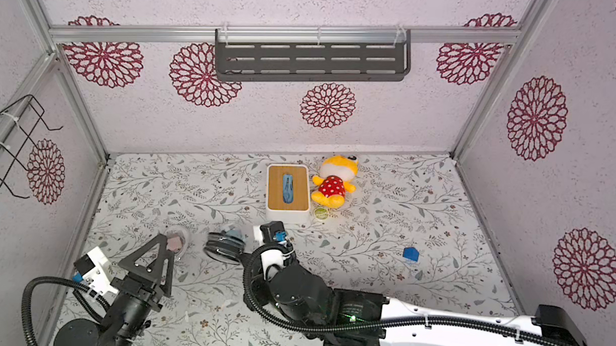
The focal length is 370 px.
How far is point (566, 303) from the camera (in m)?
0.844
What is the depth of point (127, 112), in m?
1.153
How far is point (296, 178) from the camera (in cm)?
110.6
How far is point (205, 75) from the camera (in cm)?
105.8
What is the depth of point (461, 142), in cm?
122.5
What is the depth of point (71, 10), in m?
0.910
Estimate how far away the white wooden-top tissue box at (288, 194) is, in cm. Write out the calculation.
Physical size ≈ 12.8 cm
Edge pixels: (266, 194), (311, 194)
Size in pixels = 311 − 266 = 45 px
Depth = focal length × physical size / size in pixels = 370 × 12.8 / 45 = 105.2 cm
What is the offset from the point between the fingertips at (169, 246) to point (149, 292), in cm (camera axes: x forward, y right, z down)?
-8.8, -0.7, 5.5
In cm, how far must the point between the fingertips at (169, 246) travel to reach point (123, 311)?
12.6
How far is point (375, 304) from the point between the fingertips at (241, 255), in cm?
27.0
